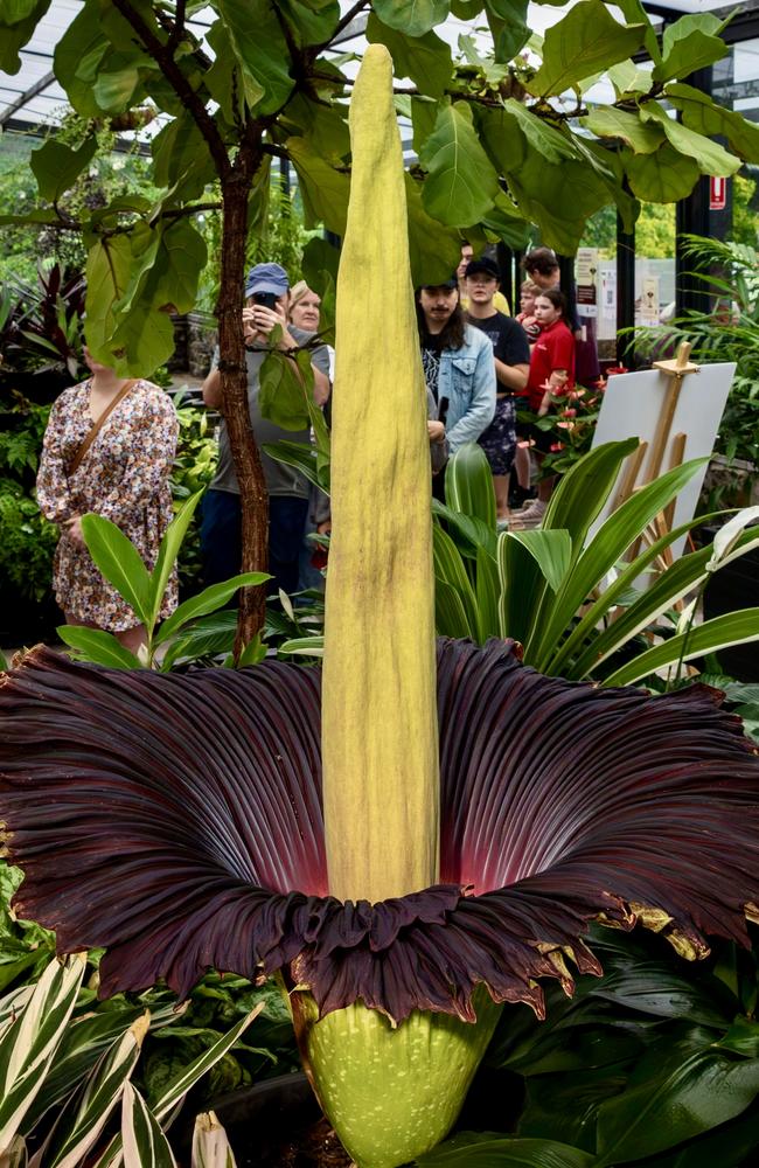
What's the depth of the large green leaf at 605,557 in this frame (m)? Reply in plain English.
The depth is 3.7 m.

I'm wondering how far the spot at 489,724 is from the large green leaf at 605,557. I need it in m. Reply in plain English.
approx 0.8 m

Along the viewing direction, how far away is the yellow-green stalk at 381,541 (m)? Reply in plain English.
That's 2.8 m.

How far from the camera would you say the spot at 754,985 is (m)? Reply in plain English.
I'd estimate 3.1 m.

Estimate the distance between the camera and the spot at 392,372. I need it in m. Reply in plain English.
It's roughly 2.7 m from the lens.

From the viewpoint of this shot, is the spot at 489,724 under 2 m away?
Nope

How far into the scene is the spot at 478,533, counting from the camera (m)? Reply in plain English.
Roughly 3.9 m.

